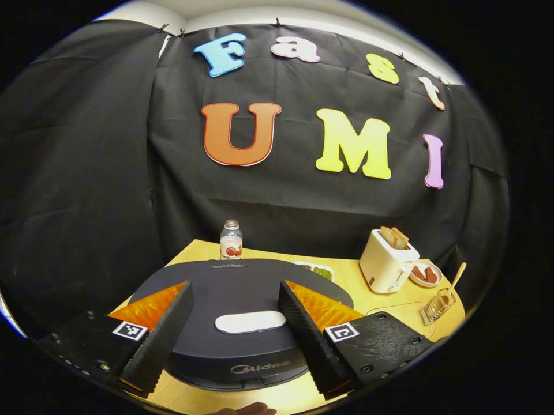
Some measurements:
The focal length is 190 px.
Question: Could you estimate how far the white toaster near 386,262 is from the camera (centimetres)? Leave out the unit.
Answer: 45.1

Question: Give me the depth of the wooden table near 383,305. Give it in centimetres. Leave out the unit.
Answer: 40.7

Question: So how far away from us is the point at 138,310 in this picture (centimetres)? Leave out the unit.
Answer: 7.3

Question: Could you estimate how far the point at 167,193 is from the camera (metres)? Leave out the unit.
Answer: 0.720

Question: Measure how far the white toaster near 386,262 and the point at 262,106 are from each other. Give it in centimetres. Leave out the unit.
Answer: 74.9

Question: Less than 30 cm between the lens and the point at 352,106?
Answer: No.

